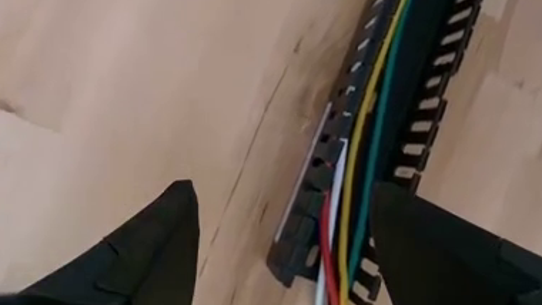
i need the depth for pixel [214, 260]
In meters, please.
0.273 m

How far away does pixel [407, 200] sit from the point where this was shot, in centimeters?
9.5 cm

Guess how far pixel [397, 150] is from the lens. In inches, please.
11.0 in

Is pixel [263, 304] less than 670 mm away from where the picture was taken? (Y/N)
Y

